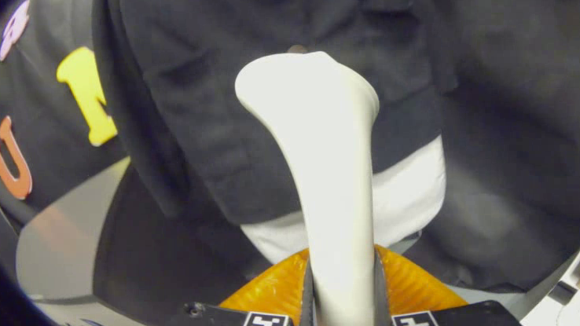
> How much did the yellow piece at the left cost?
The photo can't show what it cost.
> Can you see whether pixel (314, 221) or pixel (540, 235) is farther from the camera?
pixel (540, 235)
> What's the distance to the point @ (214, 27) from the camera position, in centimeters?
approximately 21 centimetres
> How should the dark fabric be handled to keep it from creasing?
Smooth it flat and avoid bunching it
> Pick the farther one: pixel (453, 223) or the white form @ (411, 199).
pixel (453, 223)
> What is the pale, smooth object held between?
The gripper's two orange fingers
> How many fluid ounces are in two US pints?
32 US fluid ounces
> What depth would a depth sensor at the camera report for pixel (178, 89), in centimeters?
approximately 23 centimetres
